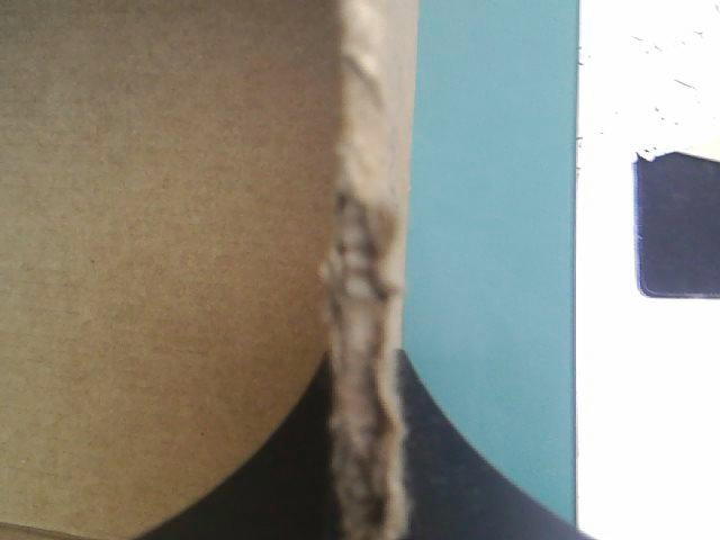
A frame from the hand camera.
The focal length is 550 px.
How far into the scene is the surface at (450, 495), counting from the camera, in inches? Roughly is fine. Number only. 3
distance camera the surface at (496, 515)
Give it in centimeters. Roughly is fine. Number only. 6
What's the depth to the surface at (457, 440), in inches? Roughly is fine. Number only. 3
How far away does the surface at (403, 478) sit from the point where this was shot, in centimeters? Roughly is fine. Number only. 7
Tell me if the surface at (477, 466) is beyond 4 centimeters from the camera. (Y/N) Y
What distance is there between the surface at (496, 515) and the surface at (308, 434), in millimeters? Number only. 31
